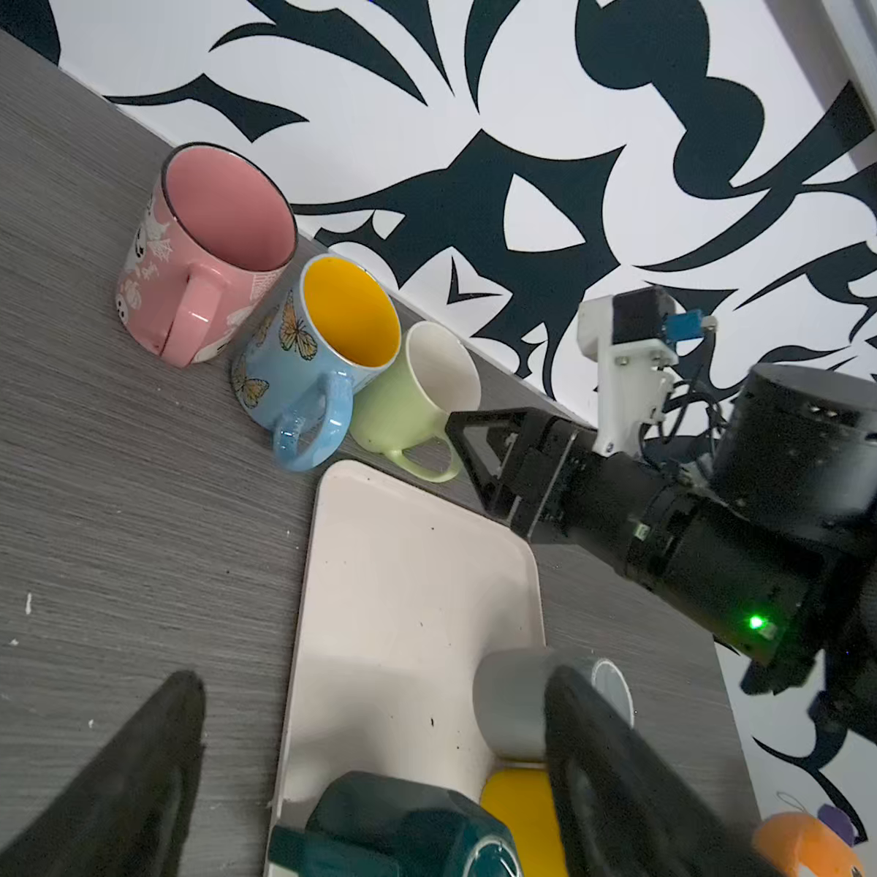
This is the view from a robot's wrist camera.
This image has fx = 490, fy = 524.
How far off is the light green mug seen at (403, 400) from whoever took this picture, in mm? Answer: About 381 mm.
Relative to the TCP, is the light green mug seen at (403, 400) off to the right? Yes or no? Answer: Yes.
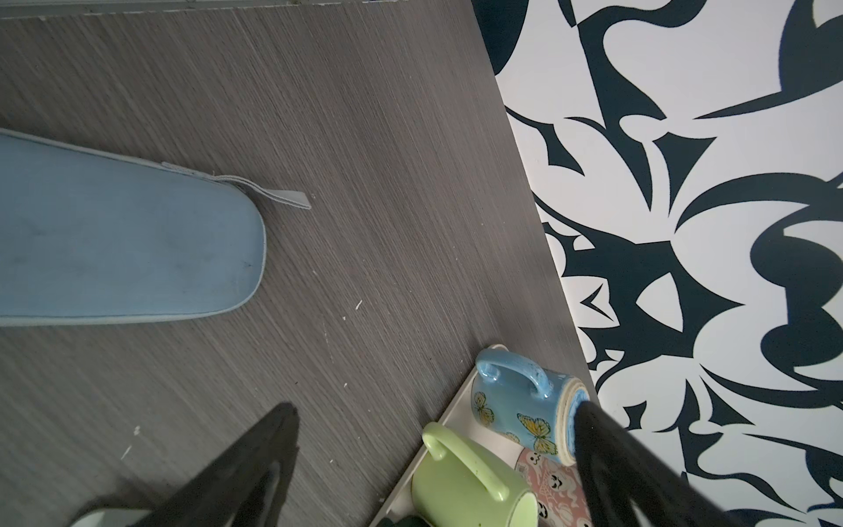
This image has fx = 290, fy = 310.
How far off is the light blue case seen at (133, 240) from whoever took this picture, in mm? Answer: About 154 mm.
Relative to the TCP, is the blue butterfly mug seen at (525, 399) off to the right? Yes or no? Answer: Yes.
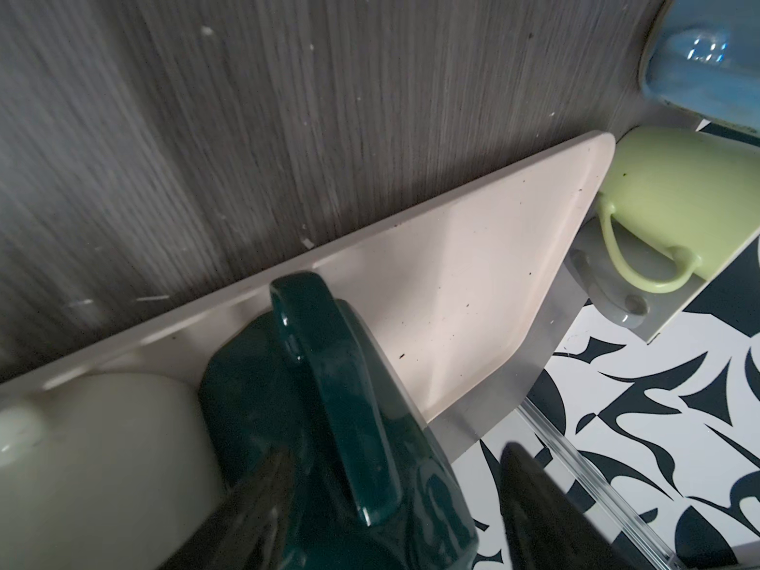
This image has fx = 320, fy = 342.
How far off is the handle seen at (317, 337) from whoever took this picture, in mm? Answer: About 100 mm.
Relative to the TCP, is the handle seen at (317, 337) off to the right? Yes or no? Answer: No.
